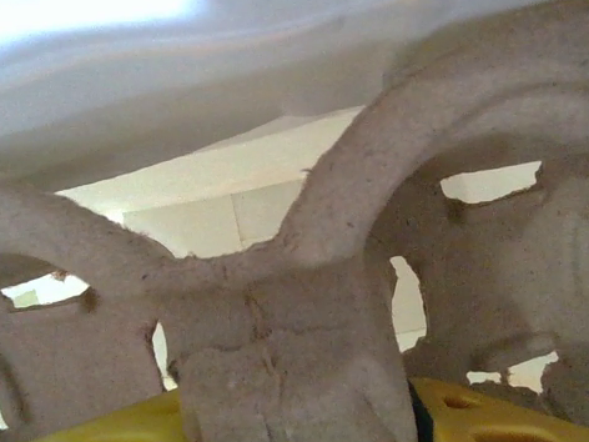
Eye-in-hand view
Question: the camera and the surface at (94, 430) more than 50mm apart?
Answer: Yes

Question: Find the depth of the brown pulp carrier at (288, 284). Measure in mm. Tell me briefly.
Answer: I'd estimate 66mm.

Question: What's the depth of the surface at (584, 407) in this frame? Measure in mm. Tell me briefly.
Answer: Approximately 107mm.

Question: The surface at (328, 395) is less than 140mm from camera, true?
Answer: Yes

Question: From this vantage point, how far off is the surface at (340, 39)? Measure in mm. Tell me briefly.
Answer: 63mm.

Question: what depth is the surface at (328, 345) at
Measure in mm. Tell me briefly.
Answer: Estimated at 65mm.

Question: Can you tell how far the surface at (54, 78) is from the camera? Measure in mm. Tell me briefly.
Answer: It's 63mm away.

